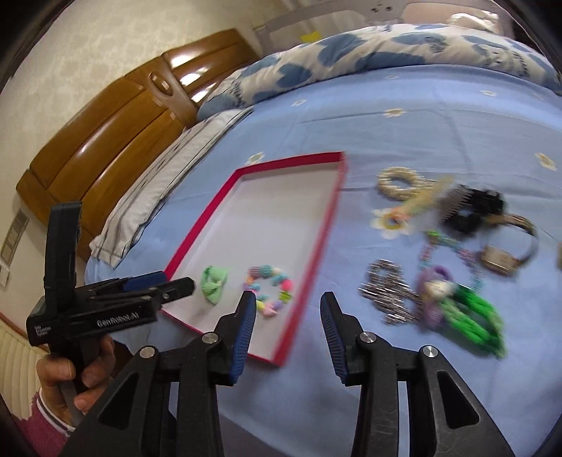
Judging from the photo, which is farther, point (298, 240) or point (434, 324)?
point (298, 240)

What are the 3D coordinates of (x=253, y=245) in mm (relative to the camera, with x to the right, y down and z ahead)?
(-41, 6, 279)

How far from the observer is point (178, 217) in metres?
0.449

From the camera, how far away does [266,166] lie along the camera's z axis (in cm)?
37.3

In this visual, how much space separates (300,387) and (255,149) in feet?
1.621

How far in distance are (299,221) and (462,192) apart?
0.655ft

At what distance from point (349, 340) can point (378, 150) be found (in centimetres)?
31.4

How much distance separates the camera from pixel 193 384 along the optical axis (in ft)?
0.170

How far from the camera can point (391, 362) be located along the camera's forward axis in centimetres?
6.2

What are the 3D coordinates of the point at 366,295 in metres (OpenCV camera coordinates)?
(0.072, 0.048, 0.179)

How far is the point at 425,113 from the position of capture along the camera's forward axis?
0.310 metres

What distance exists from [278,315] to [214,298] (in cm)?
8.5

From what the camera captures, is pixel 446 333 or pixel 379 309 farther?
pixel 379 309

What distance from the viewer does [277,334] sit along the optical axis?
0.188 metres

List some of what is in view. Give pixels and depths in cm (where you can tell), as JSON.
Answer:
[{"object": "bed", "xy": [439, 116], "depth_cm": 28.6}, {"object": "pale textured wall", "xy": [88, 49]}, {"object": "glossy wooden headboard", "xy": [116, 130], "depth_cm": 66.8}, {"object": "blue-and-white patterned duvet", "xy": [369, 60]}]

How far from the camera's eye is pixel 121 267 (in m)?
0.438

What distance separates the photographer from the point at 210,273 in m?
0.262
